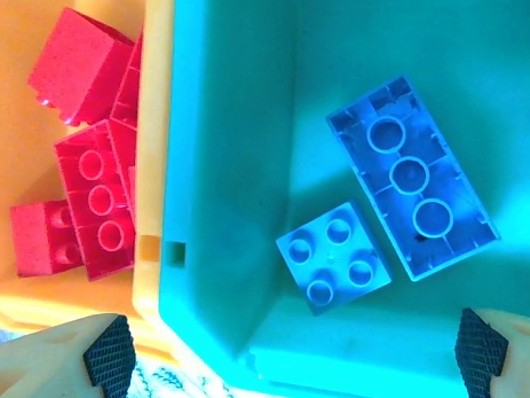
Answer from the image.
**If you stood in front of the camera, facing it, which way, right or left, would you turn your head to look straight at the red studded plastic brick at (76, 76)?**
Right.

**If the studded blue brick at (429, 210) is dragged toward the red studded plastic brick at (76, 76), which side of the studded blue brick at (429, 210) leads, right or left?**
Left.

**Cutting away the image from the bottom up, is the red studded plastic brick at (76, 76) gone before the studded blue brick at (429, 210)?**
No.

